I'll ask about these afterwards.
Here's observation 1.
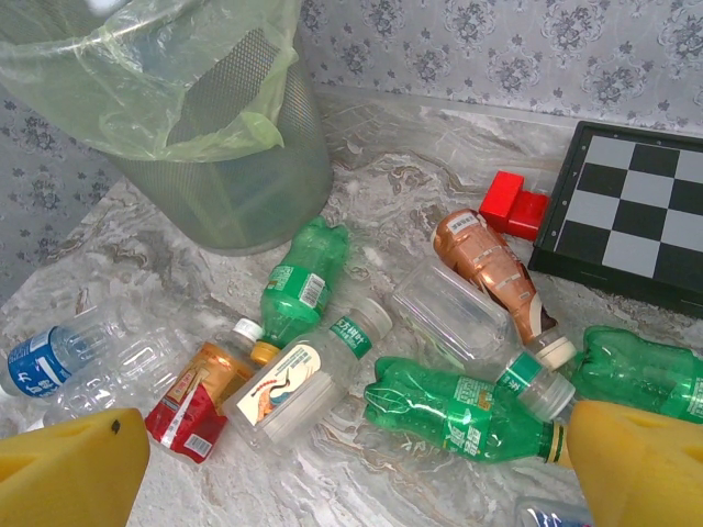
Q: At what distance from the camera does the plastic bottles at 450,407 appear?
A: 0.319 m
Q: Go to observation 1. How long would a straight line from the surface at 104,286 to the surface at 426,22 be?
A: 0.529 m
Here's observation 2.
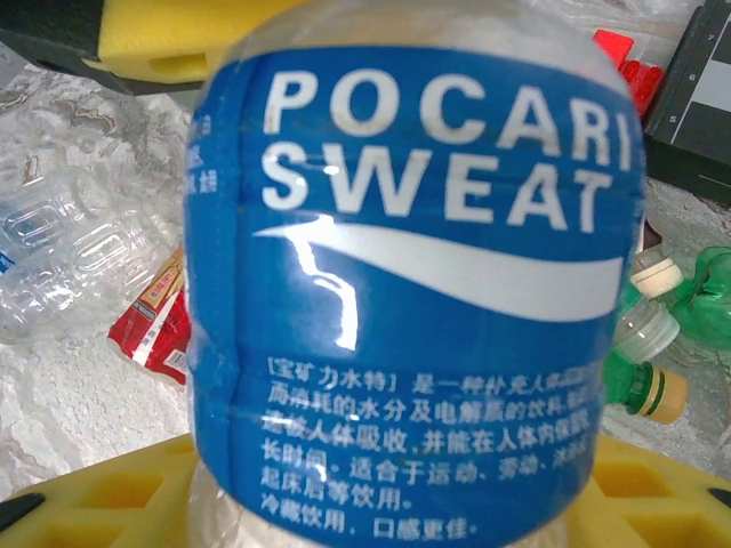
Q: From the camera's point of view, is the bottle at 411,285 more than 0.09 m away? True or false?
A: false
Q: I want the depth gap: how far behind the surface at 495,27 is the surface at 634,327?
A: 0.212 m
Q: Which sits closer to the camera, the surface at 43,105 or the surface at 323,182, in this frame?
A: the surface at 323,182
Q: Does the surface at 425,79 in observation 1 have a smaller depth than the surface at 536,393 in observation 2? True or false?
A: false
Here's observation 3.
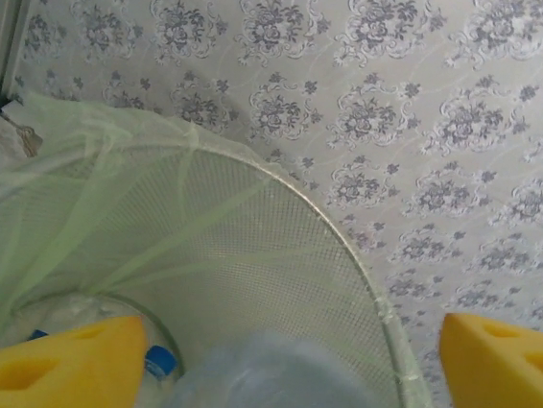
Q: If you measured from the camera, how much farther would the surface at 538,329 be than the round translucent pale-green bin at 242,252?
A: 0.177 m
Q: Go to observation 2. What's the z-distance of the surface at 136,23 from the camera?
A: 0.070 m
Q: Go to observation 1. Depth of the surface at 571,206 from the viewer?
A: 0.416 m
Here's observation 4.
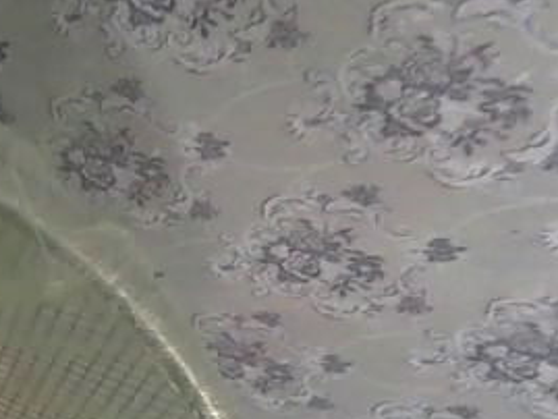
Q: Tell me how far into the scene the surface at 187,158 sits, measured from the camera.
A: 0.295 m
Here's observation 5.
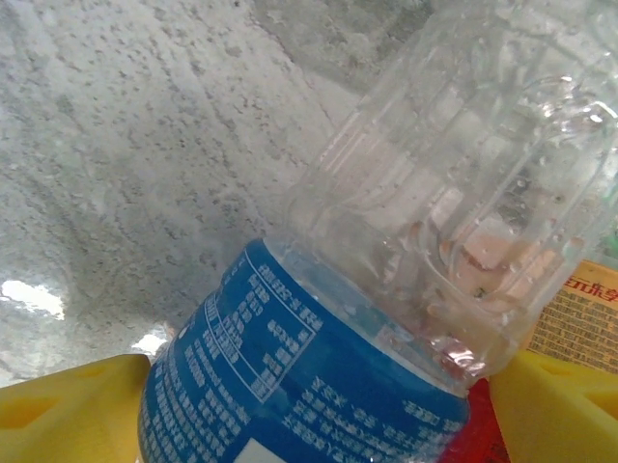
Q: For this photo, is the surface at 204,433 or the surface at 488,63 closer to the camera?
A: the surface at 204,433
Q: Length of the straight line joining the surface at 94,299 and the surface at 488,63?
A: 0.140 m
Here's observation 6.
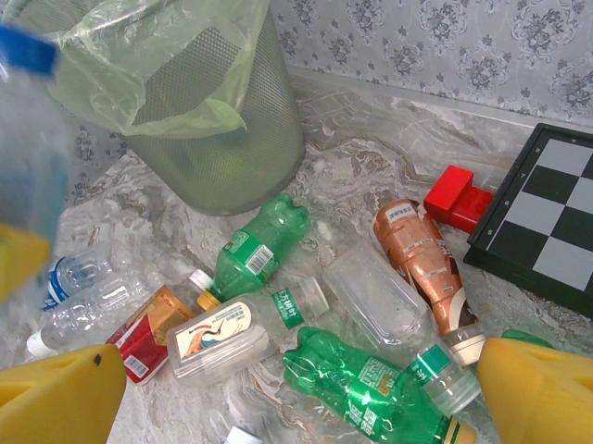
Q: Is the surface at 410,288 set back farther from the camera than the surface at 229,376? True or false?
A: false
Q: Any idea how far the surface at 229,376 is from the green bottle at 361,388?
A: 0.159 m
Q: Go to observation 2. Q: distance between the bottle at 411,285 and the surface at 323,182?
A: 0.014 m
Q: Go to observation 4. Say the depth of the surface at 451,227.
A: 0.276 m
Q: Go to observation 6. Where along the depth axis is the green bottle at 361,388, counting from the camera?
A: 0.286 m
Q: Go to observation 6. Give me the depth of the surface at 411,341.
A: 0.306 m
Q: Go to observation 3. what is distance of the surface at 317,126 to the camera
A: 0.363 m
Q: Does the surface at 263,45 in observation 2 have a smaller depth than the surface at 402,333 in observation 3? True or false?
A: true
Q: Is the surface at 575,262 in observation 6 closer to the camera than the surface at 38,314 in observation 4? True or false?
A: false
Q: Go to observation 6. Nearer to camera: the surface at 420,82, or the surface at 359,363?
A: the surface at 359,363
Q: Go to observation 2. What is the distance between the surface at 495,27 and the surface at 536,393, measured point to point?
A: 0.042 m
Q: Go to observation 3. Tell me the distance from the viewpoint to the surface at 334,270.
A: 0.272 m
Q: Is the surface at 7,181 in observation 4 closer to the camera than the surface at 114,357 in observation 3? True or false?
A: false
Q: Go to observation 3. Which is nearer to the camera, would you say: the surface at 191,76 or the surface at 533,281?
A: the surface at 191,76
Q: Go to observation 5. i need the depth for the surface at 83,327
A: 0.105 m
